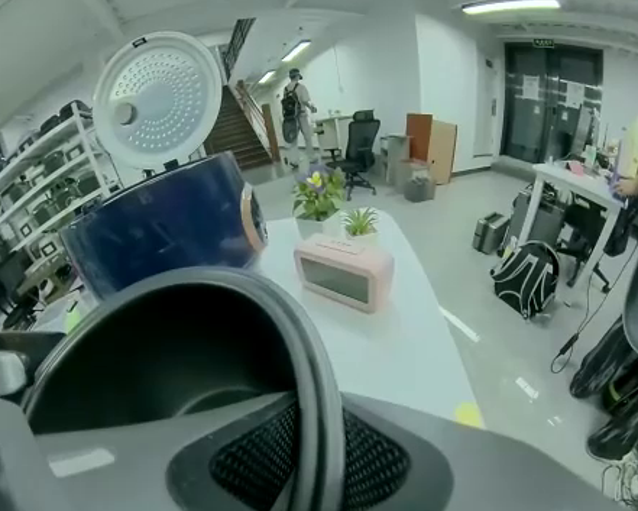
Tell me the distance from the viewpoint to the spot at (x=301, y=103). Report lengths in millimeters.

approx. 3327mm

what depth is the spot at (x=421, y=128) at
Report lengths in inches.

approx. 102.6in

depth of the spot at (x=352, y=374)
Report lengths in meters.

approx. 0.209m

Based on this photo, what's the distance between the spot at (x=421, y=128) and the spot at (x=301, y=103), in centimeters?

approx. 195.5cm

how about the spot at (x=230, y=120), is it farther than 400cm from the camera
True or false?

true

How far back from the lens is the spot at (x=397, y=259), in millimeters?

approx. 370mm

